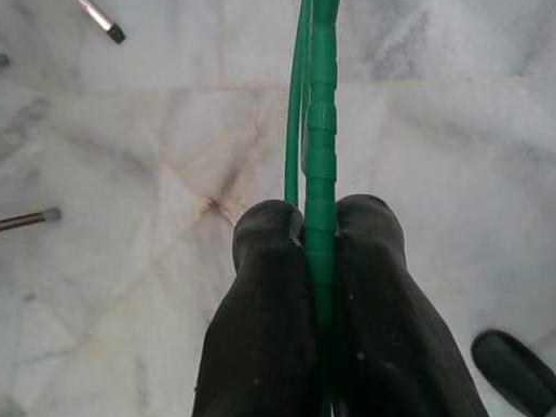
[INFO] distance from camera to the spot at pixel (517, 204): 0.604 metres.
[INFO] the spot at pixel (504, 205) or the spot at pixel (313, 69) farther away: The spot at pixel (504, 205).
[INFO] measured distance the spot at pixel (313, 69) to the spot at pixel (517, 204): 0.620 metres.
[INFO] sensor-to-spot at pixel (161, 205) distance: 0.796 metres.
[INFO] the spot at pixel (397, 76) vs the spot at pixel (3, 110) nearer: The spot at pixel (397, 76).
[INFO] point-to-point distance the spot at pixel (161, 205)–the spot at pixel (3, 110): 0.465 metres.
